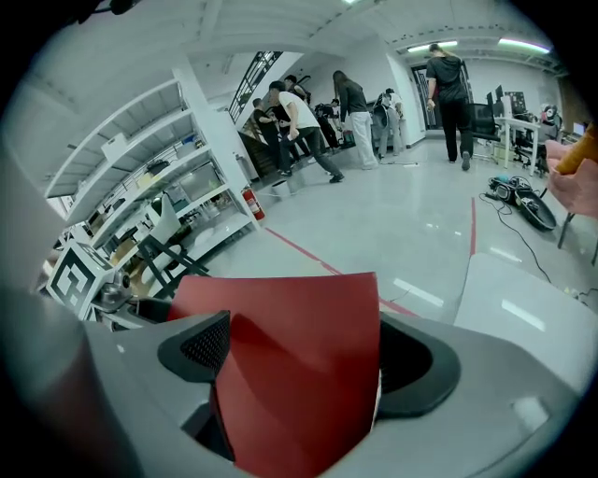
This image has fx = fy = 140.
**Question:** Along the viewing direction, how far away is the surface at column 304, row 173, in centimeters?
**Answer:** Around 225.6 centimeters.

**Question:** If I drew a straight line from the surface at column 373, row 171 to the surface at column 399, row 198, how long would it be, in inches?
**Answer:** Approximately 40.4 inches.

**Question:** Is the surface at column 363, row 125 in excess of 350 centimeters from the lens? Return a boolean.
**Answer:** False

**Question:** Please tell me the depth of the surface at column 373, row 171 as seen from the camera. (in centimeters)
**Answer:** Approximately 180.2 centimeters.

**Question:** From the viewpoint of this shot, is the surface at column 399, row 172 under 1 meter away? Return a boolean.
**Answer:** False

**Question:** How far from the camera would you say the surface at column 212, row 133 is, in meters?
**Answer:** It's about 1.188 meters away.

